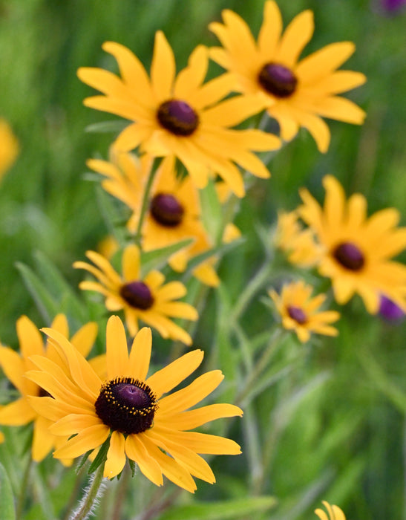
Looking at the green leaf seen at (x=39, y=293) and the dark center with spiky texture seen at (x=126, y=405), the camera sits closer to the dark center with spiky texture.
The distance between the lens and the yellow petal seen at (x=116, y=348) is 34.2 cm.
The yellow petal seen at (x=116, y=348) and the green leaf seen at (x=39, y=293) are 11.1 cm apart.
